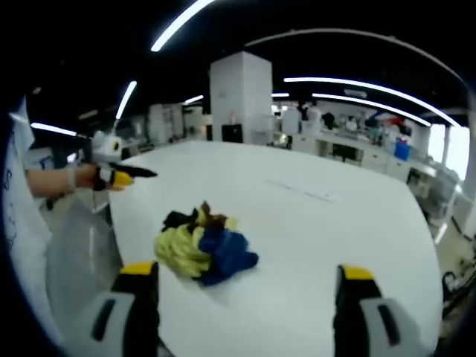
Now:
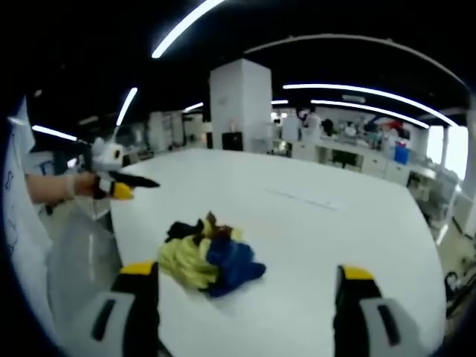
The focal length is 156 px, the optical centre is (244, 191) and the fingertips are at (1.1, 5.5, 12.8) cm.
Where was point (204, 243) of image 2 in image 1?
[198, 231]
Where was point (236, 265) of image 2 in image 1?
[229, 253]
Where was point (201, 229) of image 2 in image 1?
[195, 218]
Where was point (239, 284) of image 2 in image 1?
[232, 273]
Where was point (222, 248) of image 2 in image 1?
[216, 237]
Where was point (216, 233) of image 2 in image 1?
[210, 222]
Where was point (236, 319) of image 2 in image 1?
[230, 309]
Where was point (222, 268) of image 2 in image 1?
[215, 256]
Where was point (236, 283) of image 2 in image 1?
[230, 272]
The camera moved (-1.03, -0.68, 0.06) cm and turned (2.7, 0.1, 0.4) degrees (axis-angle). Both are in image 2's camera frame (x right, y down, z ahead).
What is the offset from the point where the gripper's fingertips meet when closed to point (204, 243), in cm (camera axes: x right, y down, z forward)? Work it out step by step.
Match in image 1: (198, 231)
Lens distortion: small
Corrected for the turn = (198, 231) rotated by (-2.7, -0.1, -0.4) degrees = (197, 239)
Shift in x = 197 - 204 = -7 px, too small to triangulate
Depth: about 25.2 cm
Right of the camera: about -6.8 cm
Down from the camera: about 8.9 cm
From the fingertips = (right, down, depth) - fingertips = (-6.8, 8.9, 25.2) - (1.1, 5.5, 12.8) = (-7.9, 3.4, 12.4) cm
Is that point where the fingertips would close? no
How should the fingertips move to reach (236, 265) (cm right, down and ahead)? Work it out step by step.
Match in image 1: (229, 253)
Lens distortion: small
Corrected for the turn = (229, 253) rotated by (-2.7, -0.1, -0.4) degrees = (229, 262)
Shift in x = 229 - 236 = -7 px, too small to triangulate
Depth: about 23.3 cm
Right of the camera: about -1.4 cm
Down from the camera: about 11.9 cm
From the fingertips = (right, down, depth) - fingertips = (-1.4, 11.9, 23.3) - (1.1, 5.5, 12.8) = (-2.5, 6.4, 10.5) cm
Is that point where the fingertips would close? no
